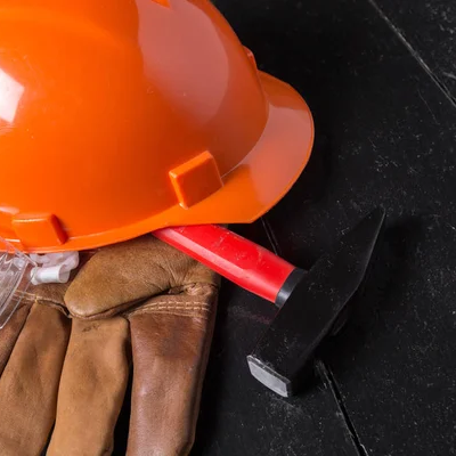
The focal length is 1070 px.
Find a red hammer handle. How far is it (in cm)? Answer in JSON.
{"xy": [231, 257], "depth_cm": 62.6}
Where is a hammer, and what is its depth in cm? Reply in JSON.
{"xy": [285, 290], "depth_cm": 61.2}
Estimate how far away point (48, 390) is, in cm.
62.3
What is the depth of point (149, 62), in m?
0.60
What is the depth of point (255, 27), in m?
0.82
